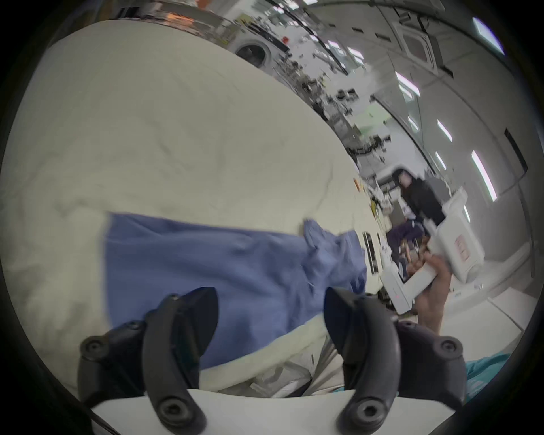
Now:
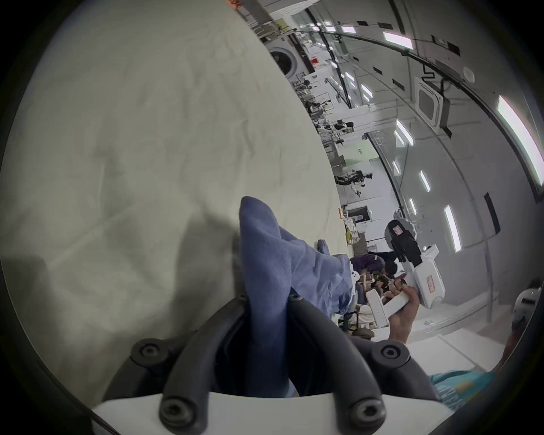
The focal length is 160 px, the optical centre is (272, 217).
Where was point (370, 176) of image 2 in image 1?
[388, 138]
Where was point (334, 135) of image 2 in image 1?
[340, 107]
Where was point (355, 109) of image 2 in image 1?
[352, 75]
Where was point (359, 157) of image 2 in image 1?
[372, 122]
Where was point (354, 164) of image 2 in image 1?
[369, 131]
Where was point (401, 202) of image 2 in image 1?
[428, 159]
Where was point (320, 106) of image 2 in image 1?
[317, 83]
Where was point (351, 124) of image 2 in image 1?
[353, 91]
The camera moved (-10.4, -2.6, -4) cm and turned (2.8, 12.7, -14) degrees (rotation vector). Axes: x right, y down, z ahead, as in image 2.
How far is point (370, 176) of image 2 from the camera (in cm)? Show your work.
In image 1: (388, 138)
Lens distortion: too large to triangulate
Depth by eye ~ 403.5 cm
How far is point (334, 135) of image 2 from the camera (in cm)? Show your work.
In image 1: (340, 107)
Lens distortion: too large to triangulate
Depth by eye ~ 453.0 cm
